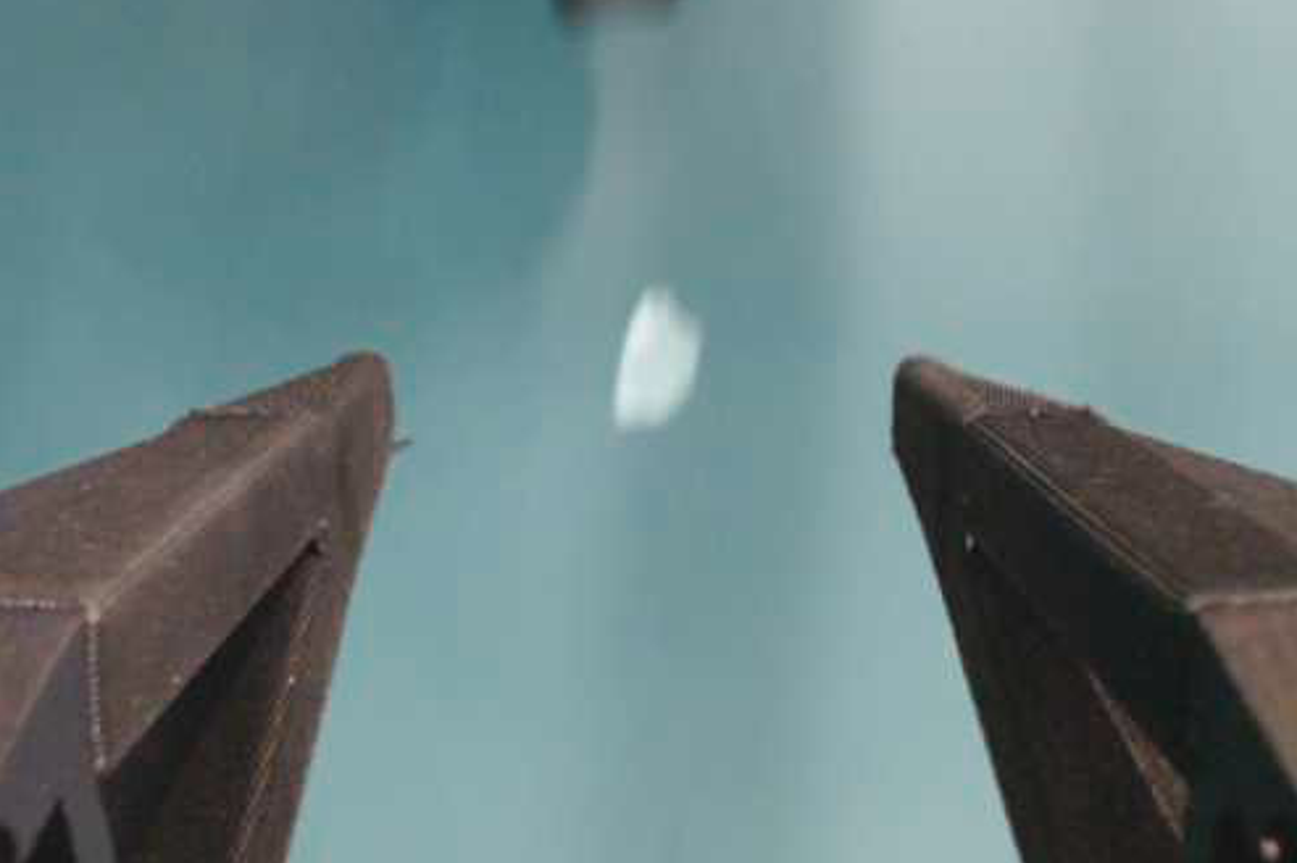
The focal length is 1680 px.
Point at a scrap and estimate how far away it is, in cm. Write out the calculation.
Position in the image: (651, 359)
Opposite edges: (645, 429), (672, 293)
Apparent size = √((672 - 645)² + (429 - 293)²) = 139 px
Real size ≈ 2.2 cm
Depth = focal length · real size / apparent size = 1680 · 2.2 / 139 = 26.6 cm
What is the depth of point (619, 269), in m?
0.267
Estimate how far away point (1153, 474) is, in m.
0.121
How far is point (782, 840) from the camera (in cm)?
25.3
